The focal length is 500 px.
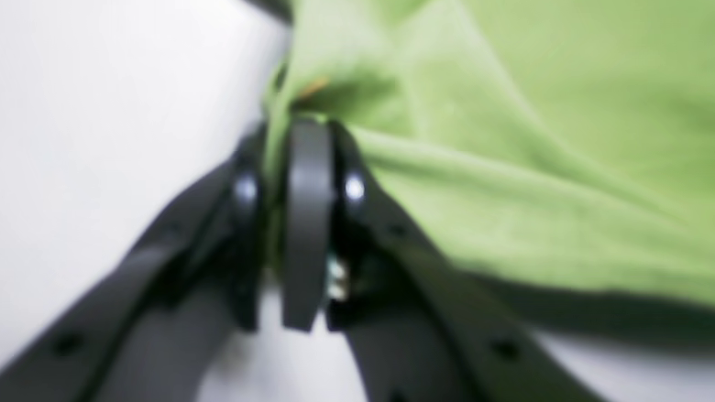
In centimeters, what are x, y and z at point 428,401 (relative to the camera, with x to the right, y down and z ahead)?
(1.0, 2.8, 7.3)

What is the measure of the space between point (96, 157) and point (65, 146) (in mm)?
12

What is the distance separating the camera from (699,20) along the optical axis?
0.180m

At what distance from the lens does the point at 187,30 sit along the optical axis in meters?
0.164

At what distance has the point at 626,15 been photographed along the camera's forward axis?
0.584 feet

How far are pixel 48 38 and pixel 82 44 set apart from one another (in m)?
0.012

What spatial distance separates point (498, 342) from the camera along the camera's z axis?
0.070 metres

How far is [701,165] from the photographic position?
190mm

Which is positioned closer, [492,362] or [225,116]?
[492,362]

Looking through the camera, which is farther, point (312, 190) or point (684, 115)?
point (684, 115)

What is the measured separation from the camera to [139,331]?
0.216 feet

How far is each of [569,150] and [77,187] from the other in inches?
6.81

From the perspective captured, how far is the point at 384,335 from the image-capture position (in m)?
0.088

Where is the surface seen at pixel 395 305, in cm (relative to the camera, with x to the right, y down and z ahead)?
(0.6, 1.7, 8.4)

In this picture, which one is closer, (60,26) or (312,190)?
(312,190)

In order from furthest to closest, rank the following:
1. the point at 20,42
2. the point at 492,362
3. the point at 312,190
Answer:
the point at 20,42 → the point at 312,190 → the point at 492,362

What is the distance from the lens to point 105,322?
64 millimetres

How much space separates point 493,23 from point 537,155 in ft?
0.153

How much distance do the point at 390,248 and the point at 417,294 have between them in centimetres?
1.1

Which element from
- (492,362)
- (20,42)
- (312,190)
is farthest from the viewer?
(20,42)

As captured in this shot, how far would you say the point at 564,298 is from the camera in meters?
0.195

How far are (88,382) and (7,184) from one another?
150 mm

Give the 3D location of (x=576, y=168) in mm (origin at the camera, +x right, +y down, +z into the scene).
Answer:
(72, -11, 178)
